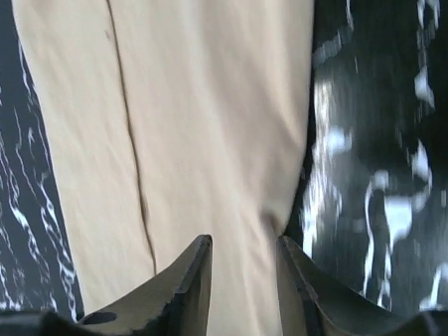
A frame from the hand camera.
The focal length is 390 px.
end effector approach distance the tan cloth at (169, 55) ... 13 cm
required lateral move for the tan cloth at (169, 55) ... Left
